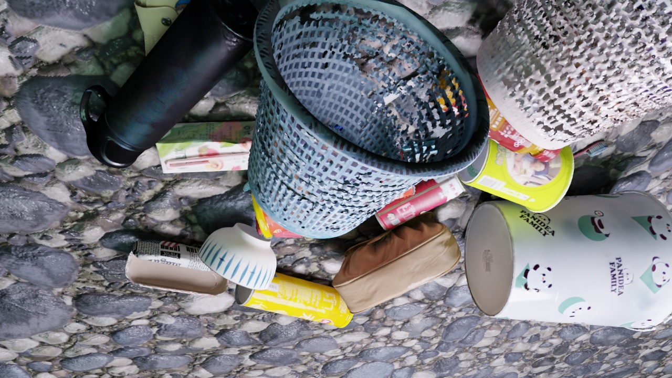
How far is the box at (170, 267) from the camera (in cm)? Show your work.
Edges: (125, 266), (228, 281)
Real span across the line of sight: about 15.9 cm
Span in the image = sqrt((228 - 125)^2 + (281 - 266)^2) = 104 px
Focal length: about 480 px
Depth = focal length * real span / span in the image = 480 * 15.9 / 104 = 73.4 cm
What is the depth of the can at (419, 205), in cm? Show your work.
Edges: (377, 220), (459, 179)
Real span across the line of sight: about 13.7 cm
Span in the image = sqrt((459 - 377)^2 + (220 - 179)^2) = 92 px
Depth = focal length * real span / span in the image = 480 * 13.7 / 92 = 71.5 cm
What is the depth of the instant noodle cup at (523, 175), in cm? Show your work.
Edges: (458, 172), (570, 183)
Real span across the line of sight: about 15.8 cm
Span in the image = sqrt((570 - 458)^2 + (183 - 172)^2) = 113 px
Depth = focal length * real span / span in the image = 480 * 15.8 / 113 = 67.1 cm
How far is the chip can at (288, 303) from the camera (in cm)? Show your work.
Edges: (235, 288), (353, 315)
Real span across the line of sight: about 21.4 cm
Span in the image = sqrt((353 - 235)^2 + (315 - 288)^2) = 121 px
Depth = focal length * real span / span in the image = 480 * 21.4 / 121 = 84.9 cm
